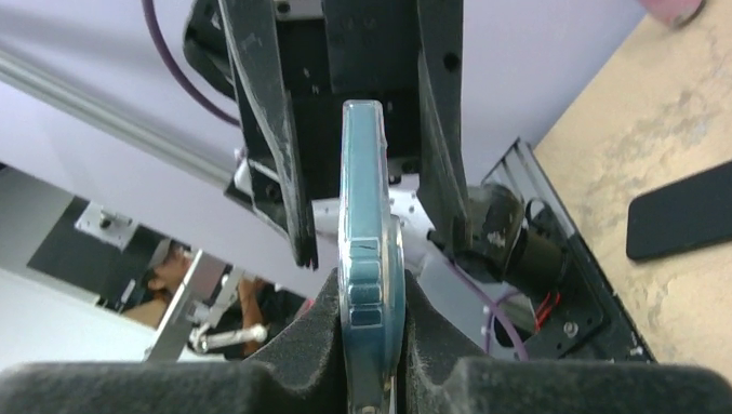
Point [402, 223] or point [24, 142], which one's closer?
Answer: It's point [402, 223].
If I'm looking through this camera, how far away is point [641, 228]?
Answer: It's 16.6 inches away.
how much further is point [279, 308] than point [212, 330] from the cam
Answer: It's 10.6 inches farther away.
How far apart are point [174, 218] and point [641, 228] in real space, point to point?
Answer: Best guess: 34.8 inches.
